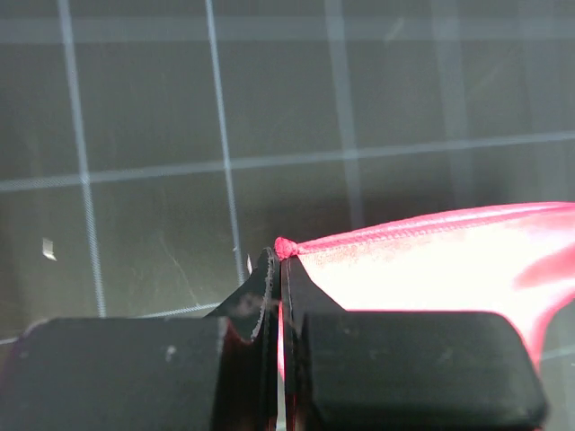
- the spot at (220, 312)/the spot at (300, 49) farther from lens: the spot at (300, 49)
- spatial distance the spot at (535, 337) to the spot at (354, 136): 0.261 meters
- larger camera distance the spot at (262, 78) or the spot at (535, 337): the spot at (535, 337)
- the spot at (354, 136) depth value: 0.298 meters
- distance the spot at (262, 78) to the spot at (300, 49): 0.041 meters
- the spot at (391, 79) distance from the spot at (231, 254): 0.203 meters
